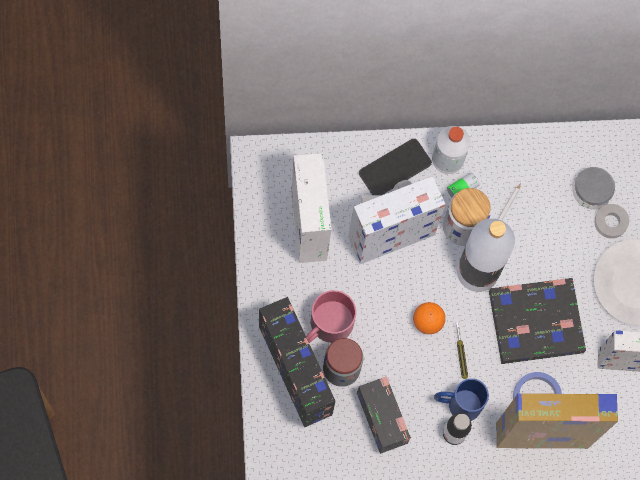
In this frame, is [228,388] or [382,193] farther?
[228,388]

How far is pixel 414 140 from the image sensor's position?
12.019 feet

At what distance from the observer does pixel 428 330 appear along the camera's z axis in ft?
11.518

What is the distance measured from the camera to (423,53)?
375.6 centimetres

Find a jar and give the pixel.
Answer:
[465, 214]

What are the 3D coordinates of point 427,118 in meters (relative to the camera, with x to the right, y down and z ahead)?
(0.257, -0.290, 4.152)

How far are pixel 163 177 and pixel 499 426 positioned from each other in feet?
4.794

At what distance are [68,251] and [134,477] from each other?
0.616 m

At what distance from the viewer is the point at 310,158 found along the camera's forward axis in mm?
3415

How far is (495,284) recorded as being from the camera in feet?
11.777

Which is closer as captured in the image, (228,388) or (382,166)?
(382,166)

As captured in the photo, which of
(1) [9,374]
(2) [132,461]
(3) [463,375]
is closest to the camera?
(3) [463,375]

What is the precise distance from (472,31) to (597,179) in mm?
406

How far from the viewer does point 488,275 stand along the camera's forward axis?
3.458 m

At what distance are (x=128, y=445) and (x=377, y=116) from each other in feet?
3.448

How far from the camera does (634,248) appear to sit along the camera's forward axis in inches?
142.05

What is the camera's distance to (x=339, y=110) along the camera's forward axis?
13.336ft

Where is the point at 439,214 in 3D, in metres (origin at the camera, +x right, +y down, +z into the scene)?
(0.238, -0.051, 3.463)
